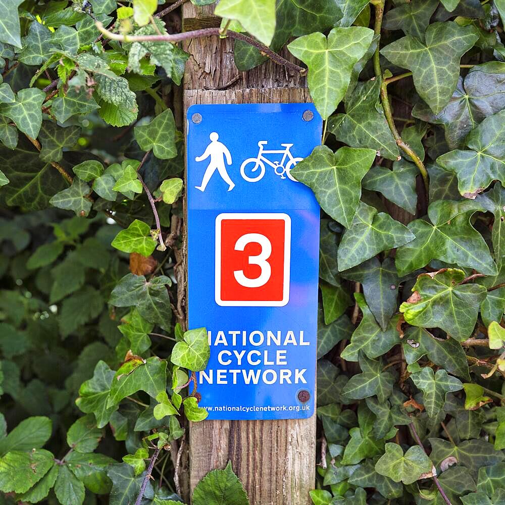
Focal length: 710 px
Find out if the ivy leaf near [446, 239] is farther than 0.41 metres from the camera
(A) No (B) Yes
(B)
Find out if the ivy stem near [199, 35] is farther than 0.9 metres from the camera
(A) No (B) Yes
(A)
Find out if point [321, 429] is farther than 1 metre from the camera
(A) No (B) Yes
(A)
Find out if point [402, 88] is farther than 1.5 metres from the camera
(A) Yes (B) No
(B)
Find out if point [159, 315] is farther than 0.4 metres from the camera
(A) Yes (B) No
(A)
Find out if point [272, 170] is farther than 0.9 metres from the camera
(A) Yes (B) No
(B)
